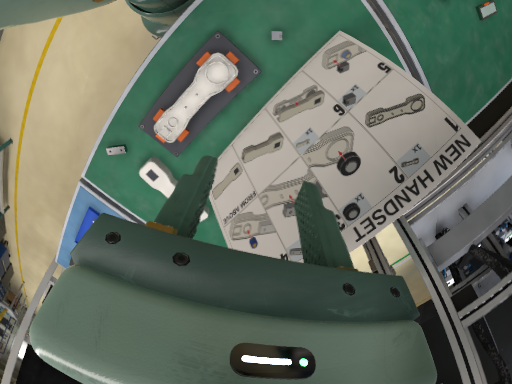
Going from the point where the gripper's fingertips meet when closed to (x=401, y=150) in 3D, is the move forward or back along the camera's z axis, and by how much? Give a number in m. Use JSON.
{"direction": "forward", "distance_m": 0.098}

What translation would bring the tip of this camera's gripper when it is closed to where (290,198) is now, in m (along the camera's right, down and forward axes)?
(0.052, 0.017, 0.199)

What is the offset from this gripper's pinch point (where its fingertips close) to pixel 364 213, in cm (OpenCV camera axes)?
(13.8, 3.4, 12.1)

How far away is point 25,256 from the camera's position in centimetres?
233.1

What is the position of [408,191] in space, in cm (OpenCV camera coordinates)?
(18.6, -0.1, 23.9)

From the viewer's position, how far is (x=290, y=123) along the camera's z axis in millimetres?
373

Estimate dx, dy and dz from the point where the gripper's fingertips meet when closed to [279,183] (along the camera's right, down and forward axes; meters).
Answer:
(0.037, -0.007, 0.217)

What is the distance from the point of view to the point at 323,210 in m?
0.123

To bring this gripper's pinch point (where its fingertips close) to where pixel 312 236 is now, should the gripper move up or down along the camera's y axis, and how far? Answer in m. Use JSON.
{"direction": "down", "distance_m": 0.029}

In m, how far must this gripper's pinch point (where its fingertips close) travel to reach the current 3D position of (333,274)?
0.094

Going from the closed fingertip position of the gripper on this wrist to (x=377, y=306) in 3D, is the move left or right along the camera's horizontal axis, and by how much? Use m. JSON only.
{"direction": "right", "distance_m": 0.037}

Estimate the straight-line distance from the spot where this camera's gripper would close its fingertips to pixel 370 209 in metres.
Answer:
0.188

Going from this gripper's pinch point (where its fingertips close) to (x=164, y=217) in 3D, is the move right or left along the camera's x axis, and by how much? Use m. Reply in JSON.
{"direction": "left", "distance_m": 0.037}

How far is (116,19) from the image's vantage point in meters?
0.890

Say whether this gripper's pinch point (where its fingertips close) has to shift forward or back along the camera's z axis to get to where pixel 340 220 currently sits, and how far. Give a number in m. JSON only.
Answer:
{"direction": "forward", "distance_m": 0.141}

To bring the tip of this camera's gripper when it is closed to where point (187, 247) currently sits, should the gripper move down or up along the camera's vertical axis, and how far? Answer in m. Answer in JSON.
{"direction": "down", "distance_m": 0.022}

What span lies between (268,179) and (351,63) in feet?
0.787

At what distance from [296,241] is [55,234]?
9.597 feet

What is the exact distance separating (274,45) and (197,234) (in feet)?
1.675

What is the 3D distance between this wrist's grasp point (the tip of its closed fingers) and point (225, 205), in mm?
301
